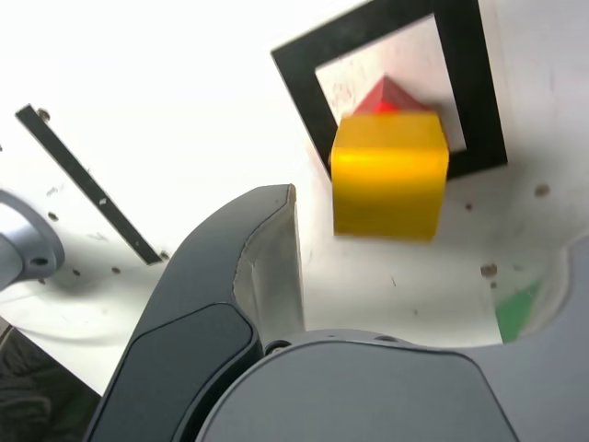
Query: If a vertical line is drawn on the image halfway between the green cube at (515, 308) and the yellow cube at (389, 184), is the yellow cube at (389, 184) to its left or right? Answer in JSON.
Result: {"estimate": "left"}
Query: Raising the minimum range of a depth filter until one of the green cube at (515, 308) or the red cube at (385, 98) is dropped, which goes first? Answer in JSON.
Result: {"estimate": "the red cube"}
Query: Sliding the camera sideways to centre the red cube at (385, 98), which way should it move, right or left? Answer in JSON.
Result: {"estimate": "right"}
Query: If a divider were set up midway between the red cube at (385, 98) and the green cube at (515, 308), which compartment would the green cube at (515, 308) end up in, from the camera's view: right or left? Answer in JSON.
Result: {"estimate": "right"}
